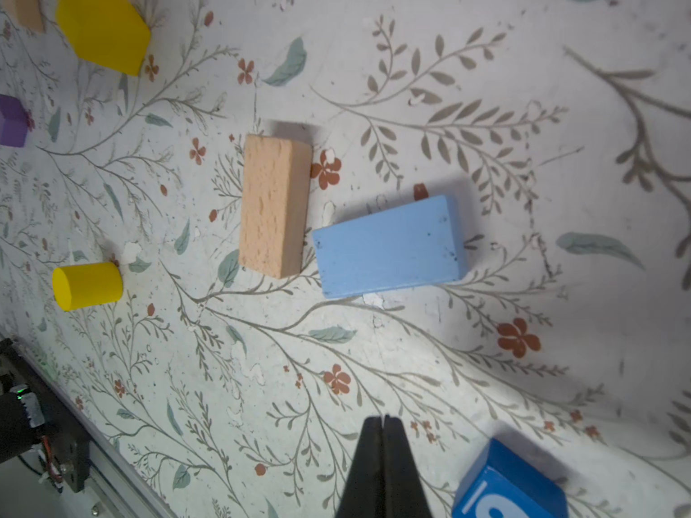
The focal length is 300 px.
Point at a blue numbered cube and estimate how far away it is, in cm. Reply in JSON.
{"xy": [509, 496], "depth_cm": 10.6}
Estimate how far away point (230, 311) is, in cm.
18.2
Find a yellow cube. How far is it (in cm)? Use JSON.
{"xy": [104, 35], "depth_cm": 17.0}
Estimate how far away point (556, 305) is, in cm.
10.5
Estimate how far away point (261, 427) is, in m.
0.182
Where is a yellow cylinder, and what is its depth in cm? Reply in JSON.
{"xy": [87, 285], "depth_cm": 21.6}
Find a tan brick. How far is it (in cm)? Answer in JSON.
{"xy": [274, 205], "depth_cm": 13.7}
